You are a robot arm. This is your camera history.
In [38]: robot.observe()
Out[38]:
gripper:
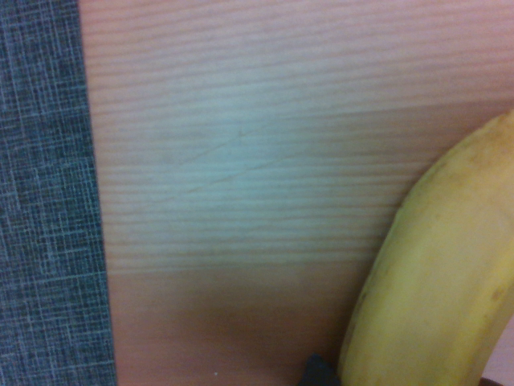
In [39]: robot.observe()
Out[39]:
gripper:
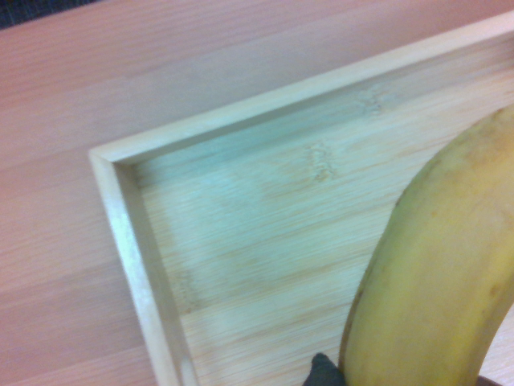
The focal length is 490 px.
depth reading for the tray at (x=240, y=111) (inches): 8
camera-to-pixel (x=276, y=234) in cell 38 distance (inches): 5
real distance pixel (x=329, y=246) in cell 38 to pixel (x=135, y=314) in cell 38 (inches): 2
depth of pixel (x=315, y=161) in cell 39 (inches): 9
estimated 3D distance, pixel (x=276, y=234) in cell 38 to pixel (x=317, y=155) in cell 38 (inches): 1
